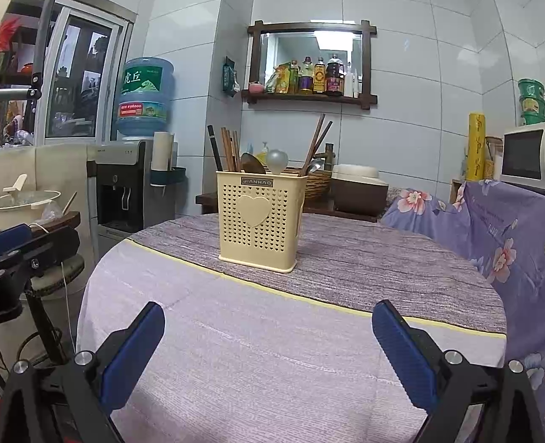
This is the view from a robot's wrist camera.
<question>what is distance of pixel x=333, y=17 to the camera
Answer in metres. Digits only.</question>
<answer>1.194</answer>
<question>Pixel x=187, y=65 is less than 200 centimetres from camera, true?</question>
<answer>yep</answer>
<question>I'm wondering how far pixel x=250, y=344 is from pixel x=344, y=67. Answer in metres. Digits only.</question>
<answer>1.411</answer>
